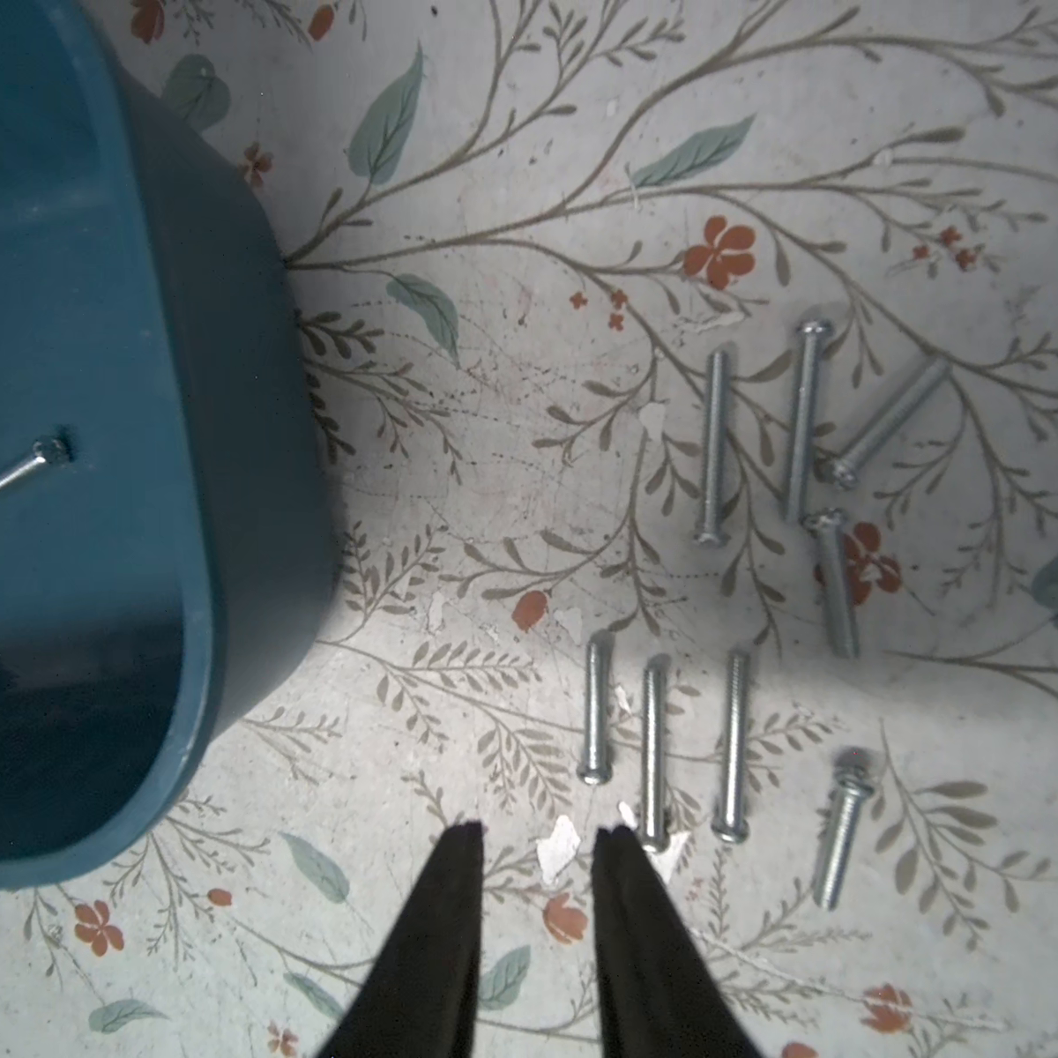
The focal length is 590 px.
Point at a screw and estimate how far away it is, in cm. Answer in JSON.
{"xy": [853, 791], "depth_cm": 13.7}
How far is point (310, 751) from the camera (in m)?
0.172
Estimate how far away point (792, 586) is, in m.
0.144
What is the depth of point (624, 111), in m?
0.143
